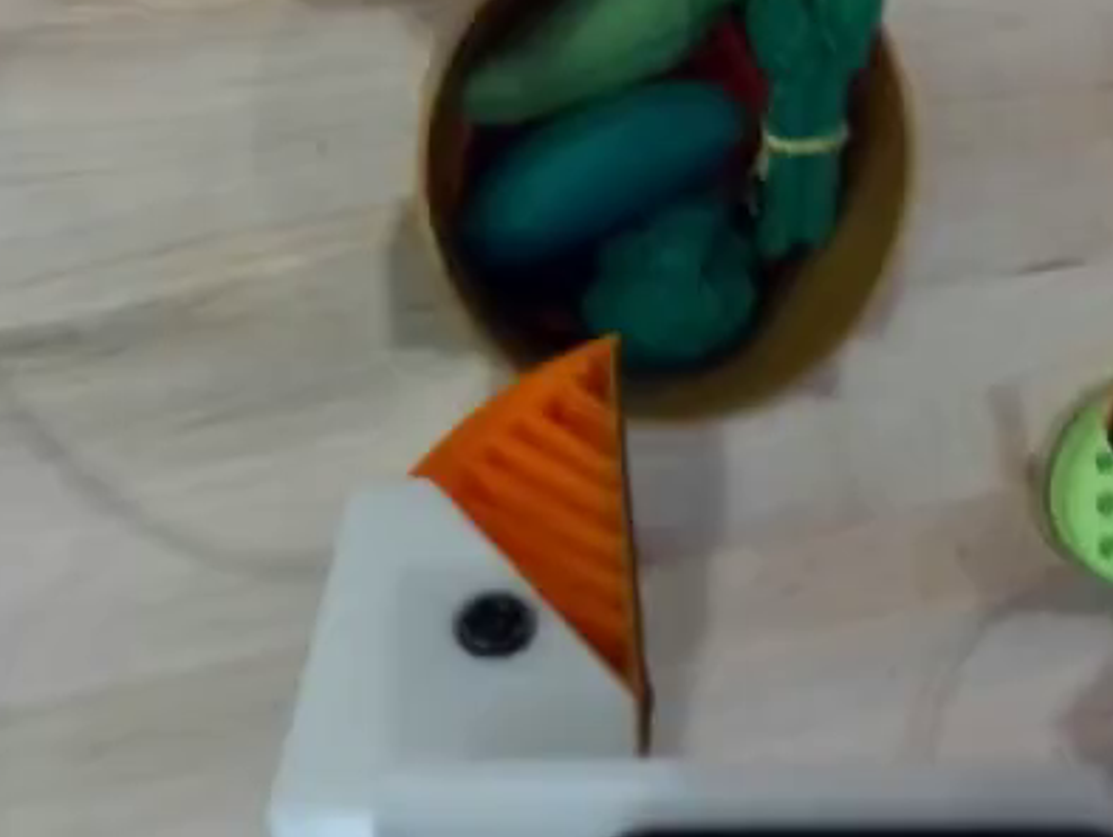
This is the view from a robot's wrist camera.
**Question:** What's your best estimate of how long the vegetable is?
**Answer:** Roughly 9 cm.

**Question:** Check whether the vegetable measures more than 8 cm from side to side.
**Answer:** Nope.

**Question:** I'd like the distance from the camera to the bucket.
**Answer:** Roughly 30 cm.

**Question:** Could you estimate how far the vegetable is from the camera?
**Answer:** Roughly 30 cm.

